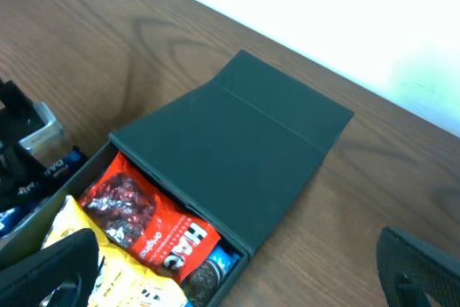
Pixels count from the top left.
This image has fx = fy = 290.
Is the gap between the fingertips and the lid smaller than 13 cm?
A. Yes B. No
B
